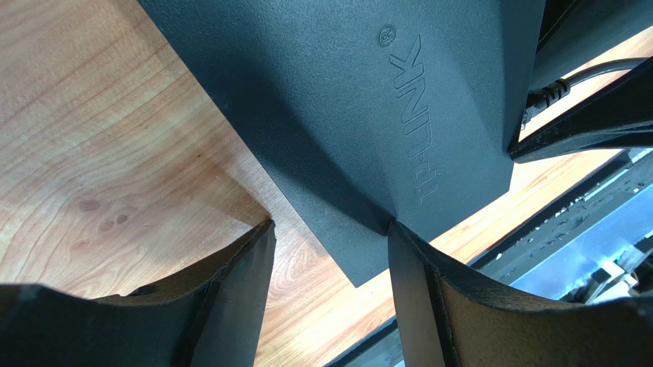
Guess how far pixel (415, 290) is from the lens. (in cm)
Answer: 9.9
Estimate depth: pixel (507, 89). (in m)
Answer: 0.120
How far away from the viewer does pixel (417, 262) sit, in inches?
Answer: 3.8
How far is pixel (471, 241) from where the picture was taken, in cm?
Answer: 28.0
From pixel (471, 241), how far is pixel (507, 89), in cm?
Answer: 18.8
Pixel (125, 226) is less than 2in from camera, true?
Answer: No.
